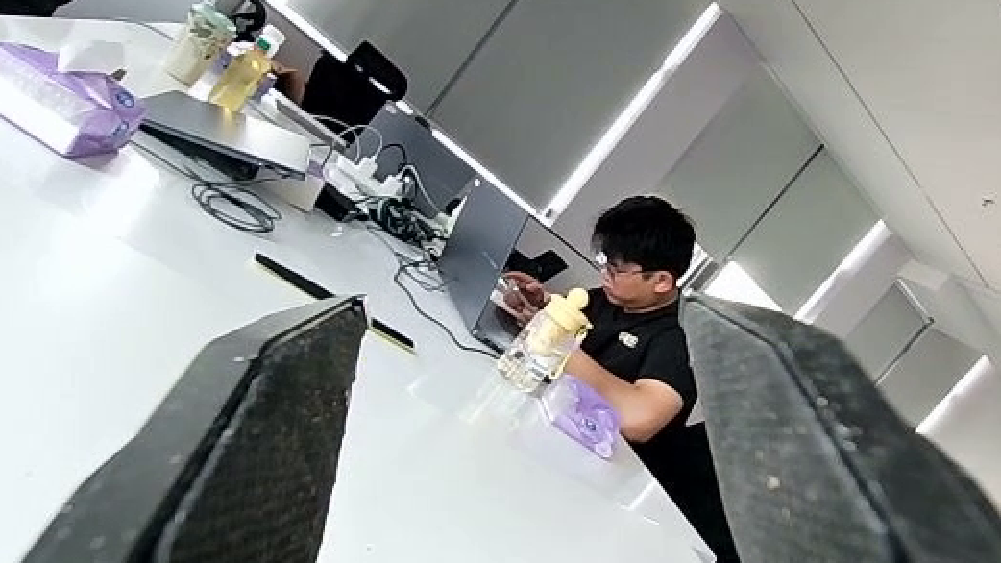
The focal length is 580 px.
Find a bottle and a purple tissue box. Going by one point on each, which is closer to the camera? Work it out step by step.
Bottle: pixel (538, 350), depth ≈ 89.7 cm
Purple tissue box: pixel (81, 114), depth ≈ 53.0 cm
Compare the depths: 53.0 < 89.7
Closer: purple tissue box
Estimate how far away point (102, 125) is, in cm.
55.5
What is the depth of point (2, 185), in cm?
43.0
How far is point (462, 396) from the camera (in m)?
0.719
